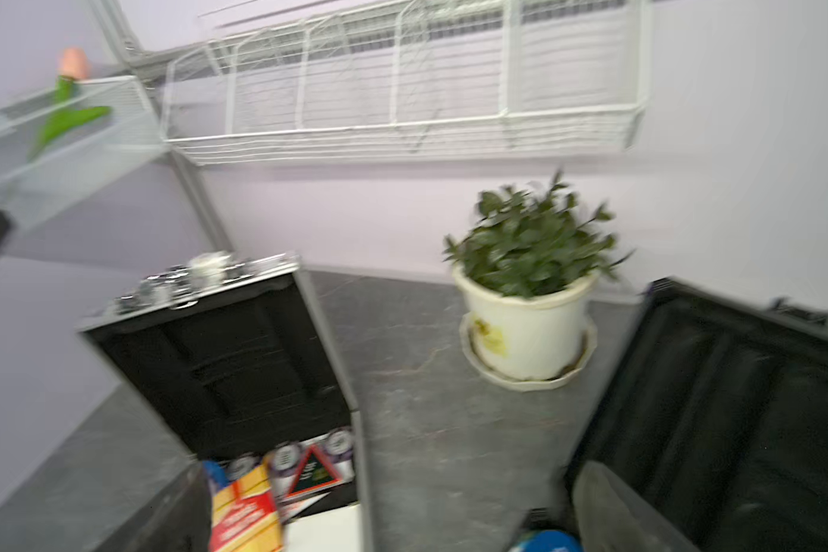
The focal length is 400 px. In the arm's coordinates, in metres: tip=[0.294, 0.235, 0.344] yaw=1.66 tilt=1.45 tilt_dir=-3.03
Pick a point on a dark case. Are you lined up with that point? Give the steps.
Dark case: at (806, 411)
Where the gripper would land if it went straight down: below the image
Gap right in the image: about 0.270 m
Gap up in the image: about 0.146 m
Image right, in the arm's axes = (cos(yaw), sin(yaw)) = (cos(1.66), sin(1.66)) = (-0.089, 0.996)
Image up, in the arm's axes = (-sin(yaw), cos(yaw)) = (-0.996, -0.089)
Move = gap right * image right + gap up * image up = 0.270 * (-0.089, 0.996) + 0.146 * (-0.996, -0.089) = (-0.169, 0.256) m
Target = tip + move = (0.294, 0.235) + (-0.169, 0.256) = (0.125, 0.491) m
Length of the move = sqrt((-0.169)^2 + 0.256^2) = 0.307 m
Lined up (within 0.02 m)? 0.307 >= 0.02, so no
